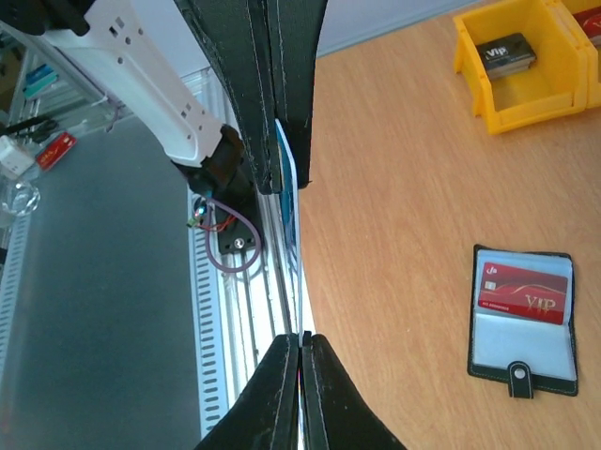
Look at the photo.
The red credit card located at (531, 294) measures 53 millimetres across.
Of the yellow bin located at (547, 91) and the red credit card located at (531, 294), the more distant from the viewpoint is the yellow bin.
The maximum extent of the card holder located at (522, 337) is roughly 159 millimetres.
distance from the card holder located at (522, 337) to the yellow bin located at (547, 91) is roughly 352 millimetres
